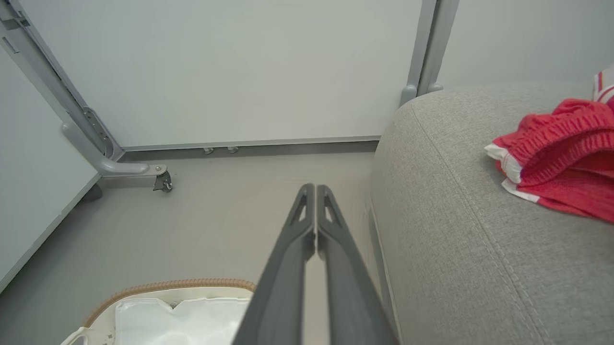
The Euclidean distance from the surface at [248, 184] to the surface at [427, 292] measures 59cm.
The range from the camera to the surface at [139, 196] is 75cm.
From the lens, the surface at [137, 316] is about 37cm away.
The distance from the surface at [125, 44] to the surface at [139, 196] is 44cm.
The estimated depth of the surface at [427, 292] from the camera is 24cm.
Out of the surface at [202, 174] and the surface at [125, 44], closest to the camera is the surface at [125, 44].
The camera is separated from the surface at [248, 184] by 74cm.
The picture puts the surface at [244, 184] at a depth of 74cm.
